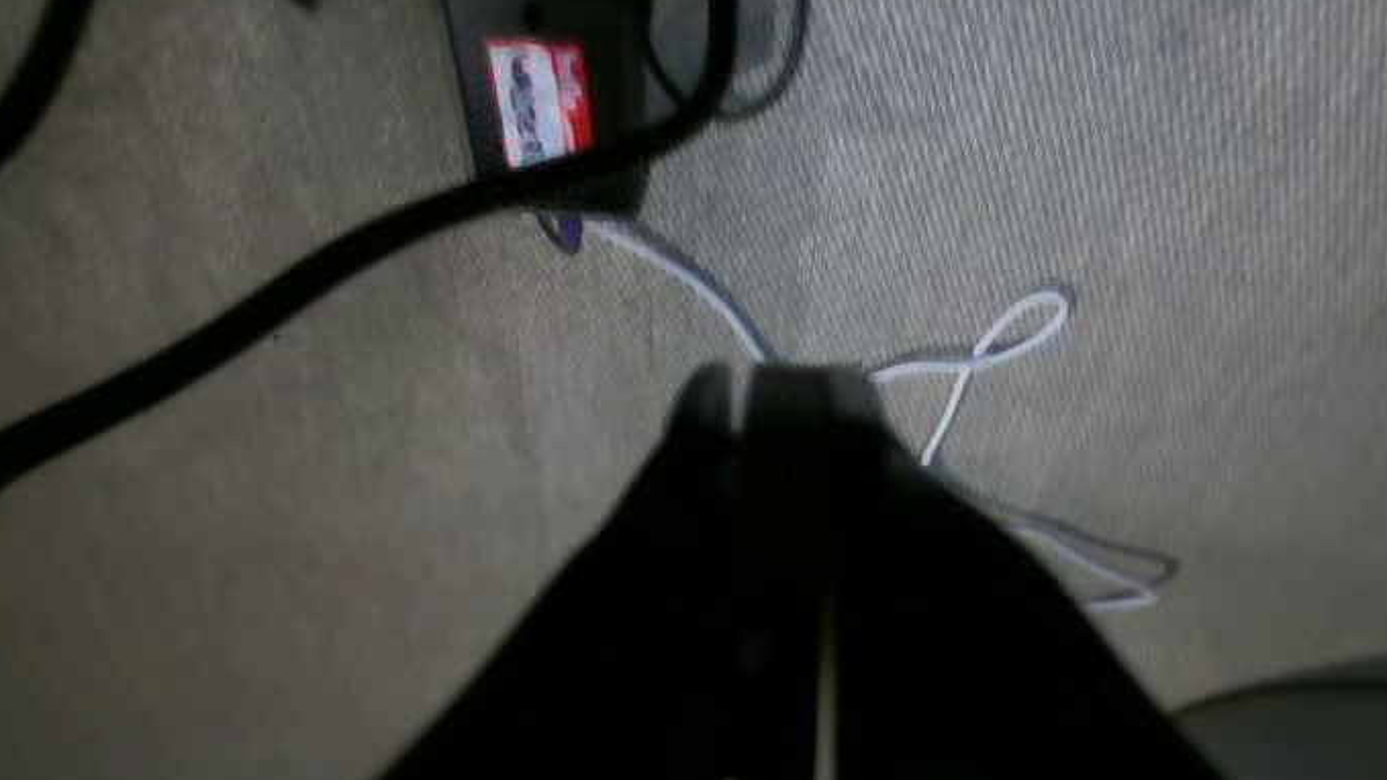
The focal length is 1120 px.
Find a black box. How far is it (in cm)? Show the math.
Position in the image: (544, 86)
Edge pixels: (456, 74), (644, 74)
Apparent span = 644 - 456 = 188 px
Real span ≈ 9.7 cm
Depth = focal length · real span / apparent span = 1120 · 9.7 / 188 = 57.8 cm
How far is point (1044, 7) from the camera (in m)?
0.606
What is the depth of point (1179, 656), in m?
1.053
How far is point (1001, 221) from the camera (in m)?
0.705
